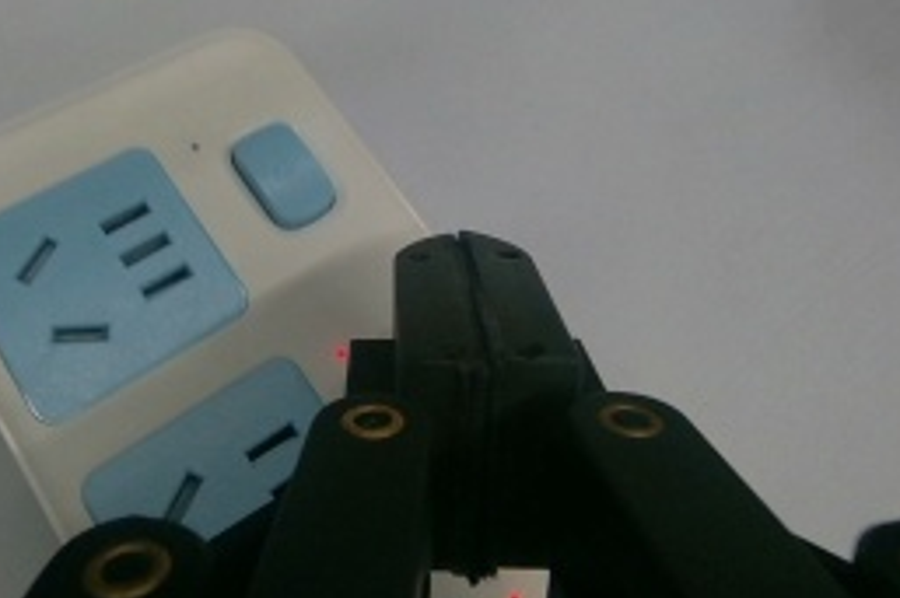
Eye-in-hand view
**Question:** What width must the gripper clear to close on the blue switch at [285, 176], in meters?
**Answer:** The real width of the blue switch at [285, 176] is roughly 0.011 m.

